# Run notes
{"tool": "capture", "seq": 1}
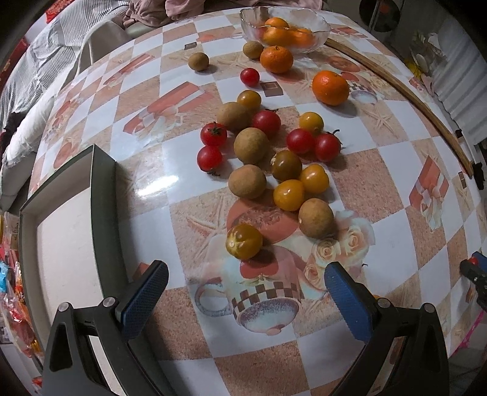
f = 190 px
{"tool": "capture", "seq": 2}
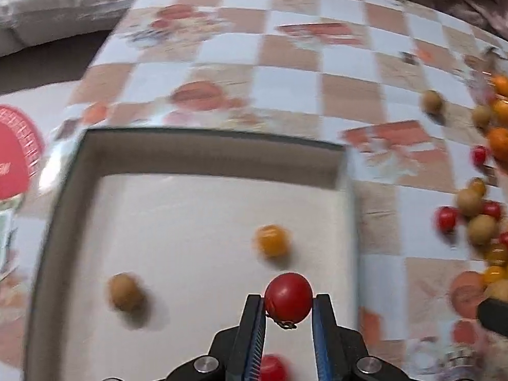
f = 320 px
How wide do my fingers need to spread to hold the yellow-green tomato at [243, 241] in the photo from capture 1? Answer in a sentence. The breadth of the yellow-green tomato at [243, 241] in the photo from capture 1 is about 0.022 m.
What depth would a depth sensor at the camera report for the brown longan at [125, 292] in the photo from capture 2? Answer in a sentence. The estimated depth of the brown longan at [125, 292] in the photo from capture 2 from the camera is 0.173 m.
